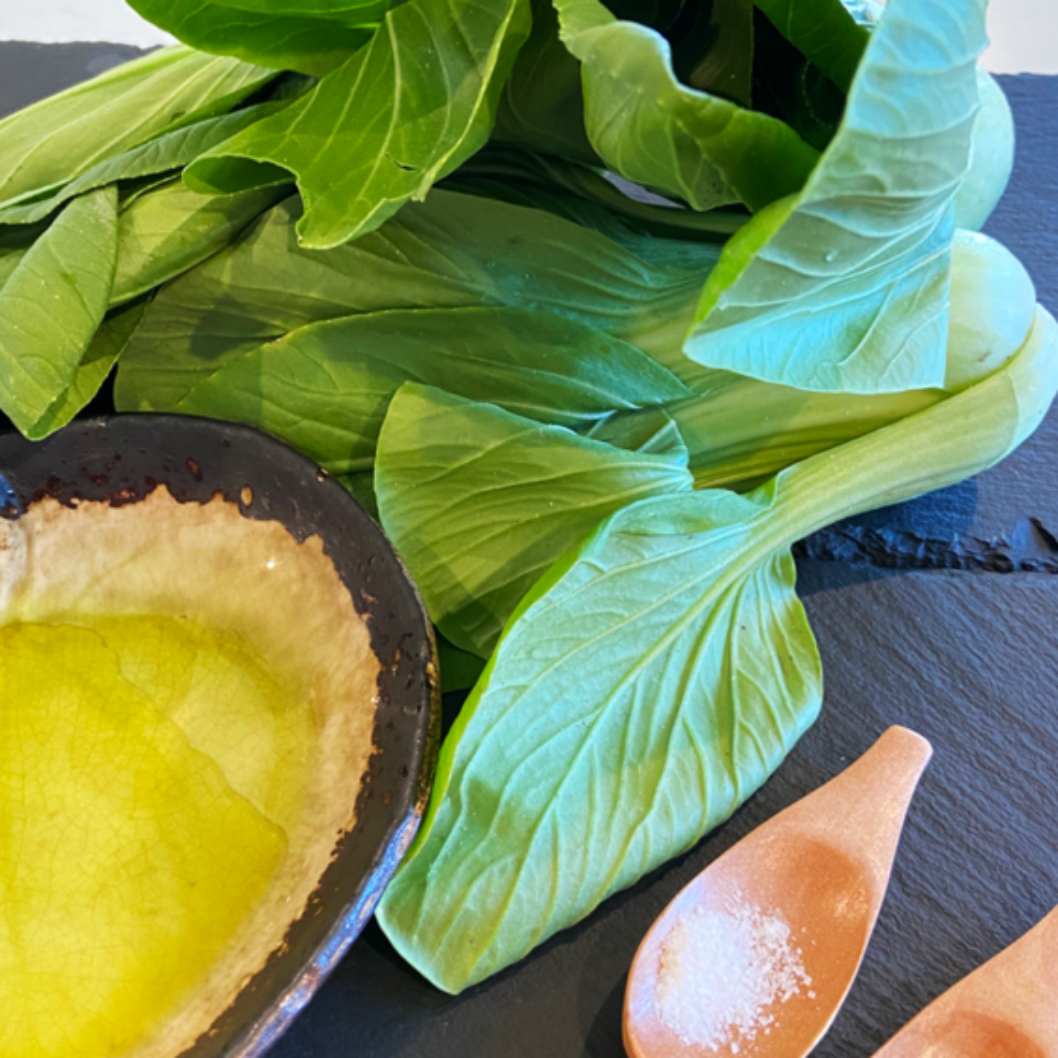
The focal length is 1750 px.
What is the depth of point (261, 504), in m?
0.34
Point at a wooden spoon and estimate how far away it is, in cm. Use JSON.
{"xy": [796, 894], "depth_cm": 33.0}
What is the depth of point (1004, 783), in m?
0.35
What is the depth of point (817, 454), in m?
0.36
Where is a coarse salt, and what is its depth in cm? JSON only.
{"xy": [725, 974], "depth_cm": 32.0}
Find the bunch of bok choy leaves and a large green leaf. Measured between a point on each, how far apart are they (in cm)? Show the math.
Bunch of bok choy leaves: pixel (510, 238), depth ~ 34.0 cm
Large green leaf: pixel (656, 686), depth ~ 32.7 cm
Offset in the image plane ~ 8.9 cm
Depth offset = 34.0 - 32.7 = 1.3 cm
Distance = sqrt(offset in the image plane**2 + depth offset**2) = sqrt(8.9**2 + 1.3**2) = 9.0 cm
